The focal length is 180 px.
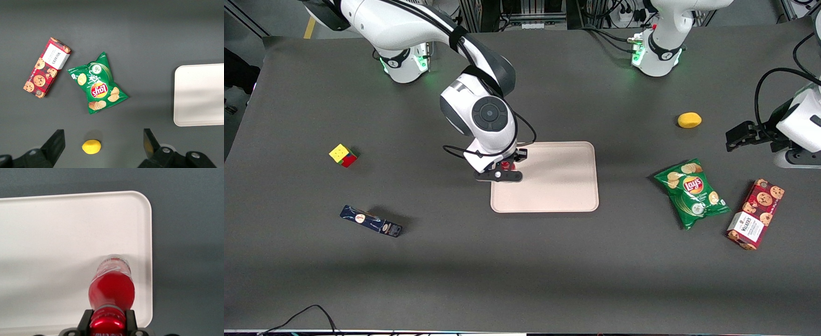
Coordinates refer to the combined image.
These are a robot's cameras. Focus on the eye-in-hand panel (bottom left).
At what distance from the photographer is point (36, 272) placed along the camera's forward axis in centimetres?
33.7

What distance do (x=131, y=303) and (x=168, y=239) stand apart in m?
0.18

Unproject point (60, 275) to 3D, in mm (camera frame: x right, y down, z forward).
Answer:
(-96, 44, 339)

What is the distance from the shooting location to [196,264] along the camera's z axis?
0.34 meters

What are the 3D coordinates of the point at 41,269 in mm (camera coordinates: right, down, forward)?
(-130, 33, 336)

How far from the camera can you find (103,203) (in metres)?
0.31

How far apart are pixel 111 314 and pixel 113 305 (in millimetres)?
16

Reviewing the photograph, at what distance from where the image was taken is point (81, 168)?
0.30 m

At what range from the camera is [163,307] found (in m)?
0.36

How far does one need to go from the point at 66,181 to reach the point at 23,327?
29.2cm

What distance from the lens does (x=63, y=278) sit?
340 millimetres

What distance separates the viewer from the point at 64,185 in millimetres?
306

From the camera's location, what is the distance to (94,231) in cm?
32.1

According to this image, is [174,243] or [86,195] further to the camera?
[174,243]

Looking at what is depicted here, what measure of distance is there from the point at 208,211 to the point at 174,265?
112 mm

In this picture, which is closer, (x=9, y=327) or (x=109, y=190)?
(x=109, y=190)

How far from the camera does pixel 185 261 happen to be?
0.34 metres

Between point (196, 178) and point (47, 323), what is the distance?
0.39 metres

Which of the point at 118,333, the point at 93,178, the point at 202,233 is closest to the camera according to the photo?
the point at 118,333

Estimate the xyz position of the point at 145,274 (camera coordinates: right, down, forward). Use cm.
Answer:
(6.2, 4.2, 33.8)

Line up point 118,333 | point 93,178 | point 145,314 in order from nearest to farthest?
point 118,333 < point 93,178 < point 145,314

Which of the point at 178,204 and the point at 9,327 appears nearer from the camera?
the point at 178,204

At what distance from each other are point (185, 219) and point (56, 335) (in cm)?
33.6
